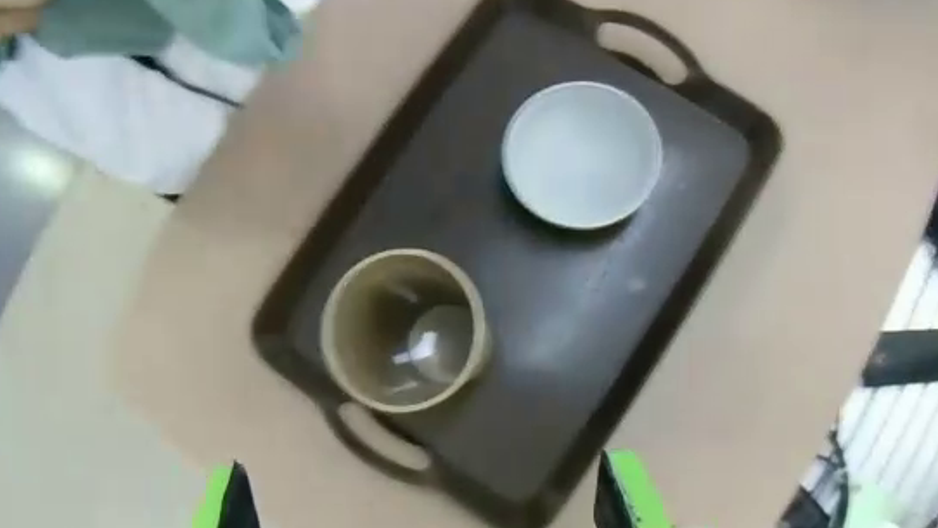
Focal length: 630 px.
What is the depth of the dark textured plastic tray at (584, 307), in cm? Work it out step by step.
Actual size ≈ 28.4 cm
Opposite edges: (371, 149), (664, 345)
Size in the image = sqrt((664 - 371)^2 + (345 - 149)^2) = 353 px
Depth = focal length * actual size / size in the image = 630 * 28.4 / 353 = 50.7 cm
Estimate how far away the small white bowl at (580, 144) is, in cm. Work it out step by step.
Actual size ≈ 11.8 cm
Opposite edges: (502, 155), (661, 155)
Size in the image = 661 - 502 = 159 px
Depth = focal length * actual size / size in the image = 630 * 11.8 / 159 = 46.8 cm
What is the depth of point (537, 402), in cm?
48.0
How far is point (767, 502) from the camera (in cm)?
45.0
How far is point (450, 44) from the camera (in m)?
0.507
